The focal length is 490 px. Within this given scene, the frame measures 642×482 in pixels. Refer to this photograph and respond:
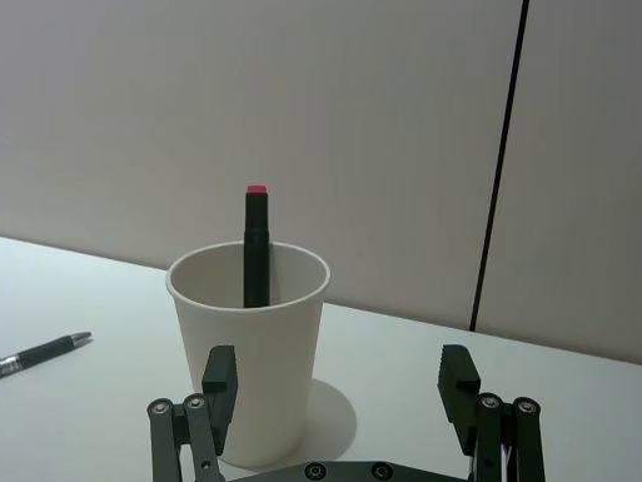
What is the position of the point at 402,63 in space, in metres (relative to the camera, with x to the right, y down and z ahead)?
(0.061, -0.134, 0.377)

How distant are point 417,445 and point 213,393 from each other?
19.1 cm

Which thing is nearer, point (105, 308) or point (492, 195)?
point (492, 195)

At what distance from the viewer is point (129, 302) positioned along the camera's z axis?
1.507ft

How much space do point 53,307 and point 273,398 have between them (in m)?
0.29

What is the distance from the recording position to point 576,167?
0.36 m

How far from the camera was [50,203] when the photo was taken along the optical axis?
1.817 ft

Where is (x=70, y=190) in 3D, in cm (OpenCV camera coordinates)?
(-27.7, -5.5, 53.7)

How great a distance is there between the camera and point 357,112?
0.40 meters

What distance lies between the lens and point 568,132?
35.5 cm

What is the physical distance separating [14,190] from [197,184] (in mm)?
254

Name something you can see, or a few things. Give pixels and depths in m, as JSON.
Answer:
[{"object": "red-tipped pen", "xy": [257, 238], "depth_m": 0.290}, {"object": "pen holder", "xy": [249, 346], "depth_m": 0.233}]

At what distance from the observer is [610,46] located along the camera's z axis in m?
0.33

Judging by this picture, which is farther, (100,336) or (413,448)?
(100,336)

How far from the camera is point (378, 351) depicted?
39.7 centimetres

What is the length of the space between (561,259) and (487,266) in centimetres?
5.5

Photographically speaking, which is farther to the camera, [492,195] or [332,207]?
[332,207]

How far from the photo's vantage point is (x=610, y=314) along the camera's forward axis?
0.39 meters
